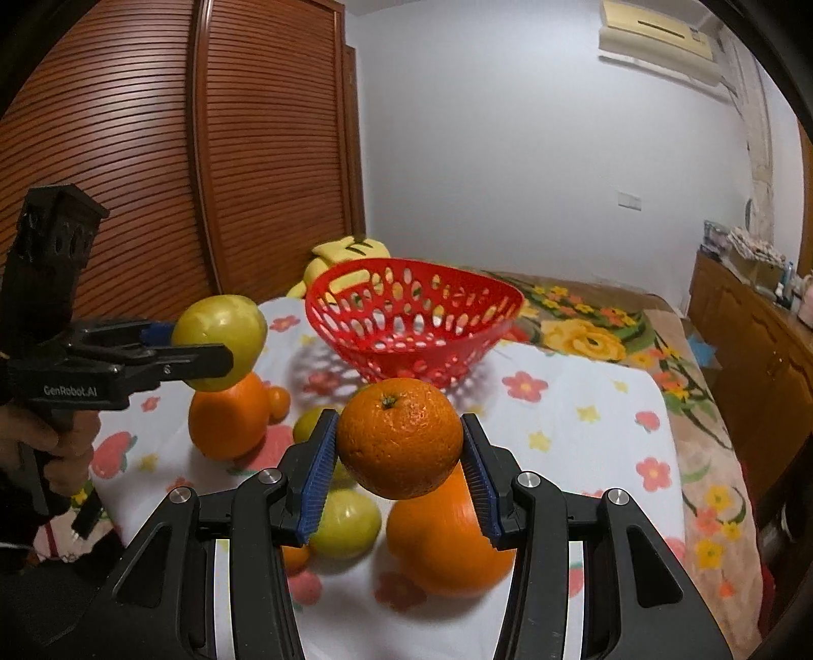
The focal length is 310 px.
Comparing the basket with the small orange, the object at greater depth is the basket.
A grasp on the small orange requires a jaw opening of about 4.3 centimetres.
The estimated distance from the basket at [351, 315] to the small orange at [399, 436] is 31.9 centimetres.
